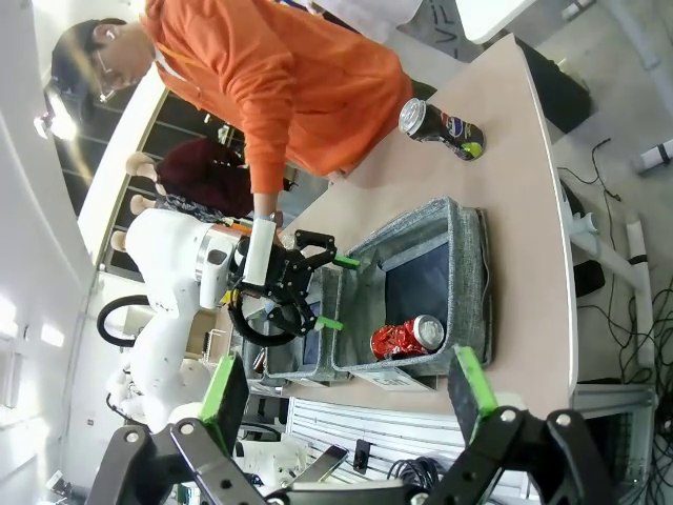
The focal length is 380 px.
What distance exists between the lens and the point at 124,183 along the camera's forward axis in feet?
19.018

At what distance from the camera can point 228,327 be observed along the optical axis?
2.552 m

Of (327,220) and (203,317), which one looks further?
(203,317)

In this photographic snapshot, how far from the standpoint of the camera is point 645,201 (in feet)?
3.151

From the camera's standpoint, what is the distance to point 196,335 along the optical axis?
9.172 ft

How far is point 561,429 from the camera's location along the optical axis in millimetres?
87

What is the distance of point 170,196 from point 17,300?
190.9 centimetres

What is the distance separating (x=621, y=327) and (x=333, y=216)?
3.138 feet

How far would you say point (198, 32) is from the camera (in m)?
0.635

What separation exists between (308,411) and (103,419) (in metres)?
5.067

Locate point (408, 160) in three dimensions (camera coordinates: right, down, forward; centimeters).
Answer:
(14.1, -19.7, 73.5)

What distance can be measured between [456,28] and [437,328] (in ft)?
3.159

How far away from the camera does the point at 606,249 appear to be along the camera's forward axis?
749 millimetres

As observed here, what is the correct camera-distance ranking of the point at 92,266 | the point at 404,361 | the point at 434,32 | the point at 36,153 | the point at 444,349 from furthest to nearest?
the point at 92,266 > the point at 36,153 > the point at 434,32 > the point at 404,361 > the point at 444,349

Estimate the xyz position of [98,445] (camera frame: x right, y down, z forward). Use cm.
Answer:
(-347.0, 270.0, 428.9)

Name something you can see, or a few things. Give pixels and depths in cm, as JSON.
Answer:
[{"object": "basket", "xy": [469, 285], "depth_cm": 43.8}, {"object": "dark can", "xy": [442, 126], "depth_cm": 51.2}, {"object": "red can", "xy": [405, 339], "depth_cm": 53.9}]

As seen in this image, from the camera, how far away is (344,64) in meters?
0.778

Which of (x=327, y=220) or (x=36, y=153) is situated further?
(x=36, y=153)
